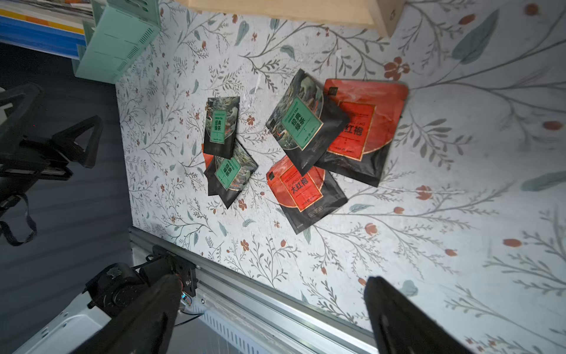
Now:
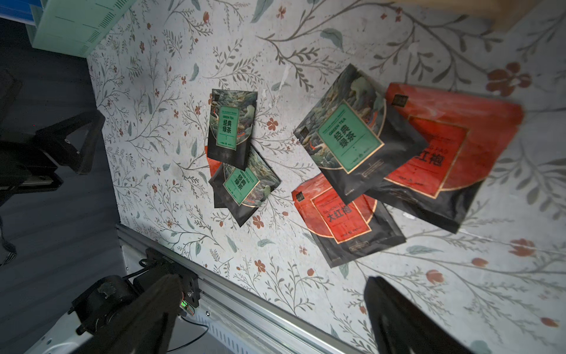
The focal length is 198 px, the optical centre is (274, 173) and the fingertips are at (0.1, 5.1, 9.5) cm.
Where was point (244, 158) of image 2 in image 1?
[230, 149]
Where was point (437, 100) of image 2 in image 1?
[355, 87]
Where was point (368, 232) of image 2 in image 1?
[321, 198]
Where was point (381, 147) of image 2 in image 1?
[322, 126]
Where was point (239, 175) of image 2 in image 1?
[226, 164]
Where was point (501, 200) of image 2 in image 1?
[405, 157]
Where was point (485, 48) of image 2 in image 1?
[380, 49]
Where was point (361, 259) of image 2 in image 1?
[319, 223]
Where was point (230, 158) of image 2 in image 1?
[220, 151]
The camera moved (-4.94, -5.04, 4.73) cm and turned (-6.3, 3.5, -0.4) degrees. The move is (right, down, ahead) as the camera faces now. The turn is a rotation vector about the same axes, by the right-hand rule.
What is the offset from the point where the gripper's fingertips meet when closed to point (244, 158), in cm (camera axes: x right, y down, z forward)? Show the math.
In image 1: (230, 149)
Lens distortion: small
Corrected for the turn = (230, 149) rotated by (6.3, -3.5, 0.4) degrees = (216, 126)
Parallax in y = 126 - 158 = -32 px
Pixels from centre = 126 - 173 = -47 px
Depth = (focal length * move down - pixels from centre * move ahead) / parallax = (198 * (-5.04) - (-47) * 4.73) / (-32) = (-997.92 - (-222.31)) / (-32) = -775.61 / (-32) = 24.2 cm
Right of the camera = (x - centre x) * depth / focal length = (244 - 274) * 24.2 / 198 = -3.7 cm
Down from the camera = (y - centre y) * depth / focal length = (158 - 173) * 24.2 / 198 = -1.8 cm
From the fingertips = (right, down, depth) - fingertips = (-3.7, -1.8, 24.2) - (0.1, 5.1, 9.5) = (-3.8, -6.9, 14.7) cm
Would the fingertips close on that exact spot? no
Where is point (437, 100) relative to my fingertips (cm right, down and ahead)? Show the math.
In image 1: (355, 87)
Lens distortion: small
Corrected for the turn = (355, 87) rotated by (6.3, -3.5, 0.4) degrees = (346, 63)
Parallax in x = 346 - 437 = -91 px
Pixels from centre = 346 - 274 = 72 px
Depth = (focal length * move right - pixels from centre * move ahead) / parallax = (198 * (-4.94) - 72 * 4.73) / (-91) = (-978.12 - 340.56) / (-91) = -1318.68 / (-91) = 14.5 cm
Right of the camera ≈ 12.0 cm
Down from the camera ≈ -5.0 cm
From the fingertips = (right, down, depth) - fingertips = (12.0, -5.0, 14.5) - (0.1, 5.1, 9.5) = (11.9, -10.1, 5.0) cm
Would the fingertips close on that exact spot? no
